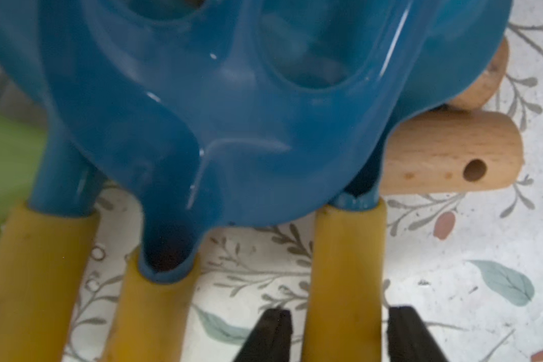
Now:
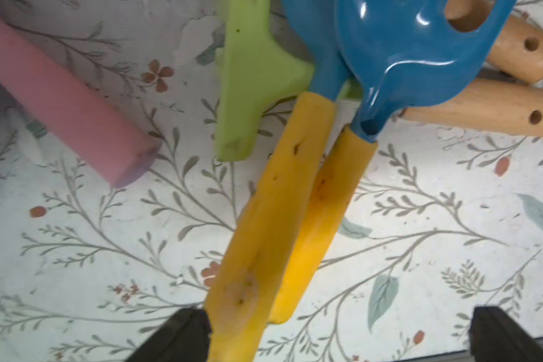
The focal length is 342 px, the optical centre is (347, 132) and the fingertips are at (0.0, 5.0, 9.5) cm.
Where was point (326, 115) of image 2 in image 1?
[62, 246]
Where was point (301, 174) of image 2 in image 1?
out of view
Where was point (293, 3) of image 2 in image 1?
[0, 35]
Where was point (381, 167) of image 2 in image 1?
[260, 248]
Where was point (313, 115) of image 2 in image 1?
[24, 255]
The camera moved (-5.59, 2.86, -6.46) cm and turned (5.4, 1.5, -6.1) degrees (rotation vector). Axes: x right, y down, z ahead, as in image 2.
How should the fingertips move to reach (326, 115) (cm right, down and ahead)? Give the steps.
Same point in image 1: (62, 246)
Lens distortion: small
Corrected for the turn = (62, 246) rotated by (-5.4, -1.5, 6.1) degrees = (24, 252)
Shift in x = 24 - 326 = -302 px
Pixels from centre = 24 - 347 = -323 px
Depth = (focal length * move right - pixels from centre * move ahead) / shift = (342 * (-5.59) - (-323) * (-6.46)) / (-302) = (-1911.78 - 2086.58) / (-302) = -3998.36 / (-302) = 13.2 cm
Right of the camera = (x - centre x) * depth / focal length = (326 - 347) * 13.2 / 342 = -0.8 cm
Down from the camera = (y - centre y) * depth / focal length = (115 - 132) * 13.2 / 342 = -0.7 cm
Offset = (right, down, depth) - fingertips = (-0.8, -0.7, 13.2) - (0.0, 5.0, 9.5) = (-0.8, -5.7, 3.7) cm
Would closing now pinch that exact spot? no
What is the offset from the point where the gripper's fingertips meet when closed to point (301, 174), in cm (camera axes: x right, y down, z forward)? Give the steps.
Same point in image 1: out of view, so can't triangulate
Depth ≈ 12.8 cm
Right of the camera = (x - centre x) * depth / focal length = (301 - 347) * 12.8 / 342 = -1.7 cm
Down from the camera = (y - centre y) * depth / focal length = (174 - 132) * 12.8 / 342 = 1.6 cm
Offset = (right, down, depth) - fingertips = (-1.7, 1.6, 12.8) - (0.0, 5.0, 9.5) = (-1.7, -3.4, 3.3) cm
Would closing now pinch that exact spot? no
